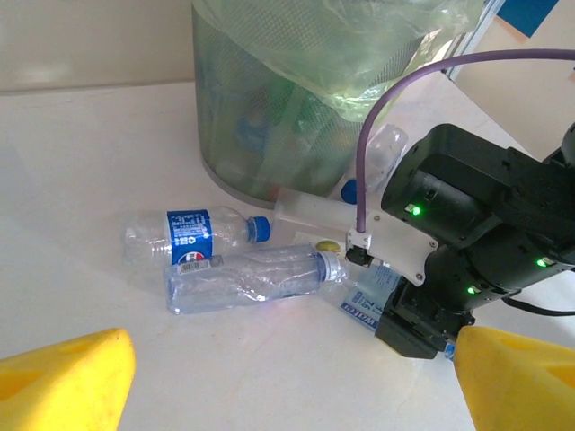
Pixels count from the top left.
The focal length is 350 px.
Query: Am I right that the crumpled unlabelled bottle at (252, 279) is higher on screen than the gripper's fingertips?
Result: yes
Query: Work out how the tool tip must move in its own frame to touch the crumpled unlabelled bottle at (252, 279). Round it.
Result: 4 cm to the left, then 14 cm down, then 22 cm forward
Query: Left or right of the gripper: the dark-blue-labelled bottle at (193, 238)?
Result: left
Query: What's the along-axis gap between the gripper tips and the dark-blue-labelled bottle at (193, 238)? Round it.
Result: 24 cm
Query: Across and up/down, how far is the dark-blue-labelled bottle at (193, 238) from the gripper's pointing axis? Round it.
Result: 10 cm to the left, then 10 cm down
